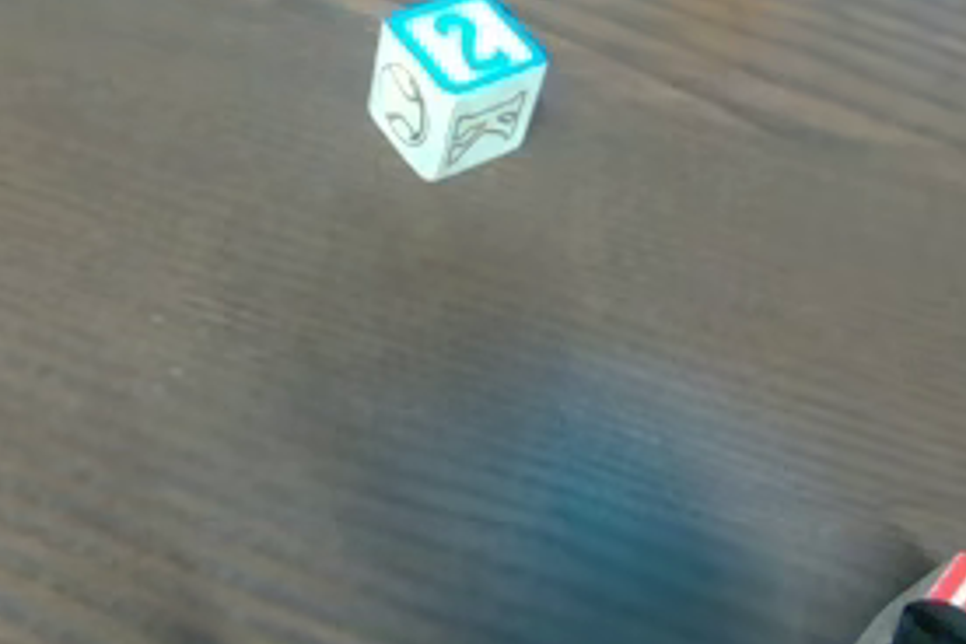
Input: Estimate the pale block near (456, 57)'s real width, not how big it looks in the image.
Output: 43 mm
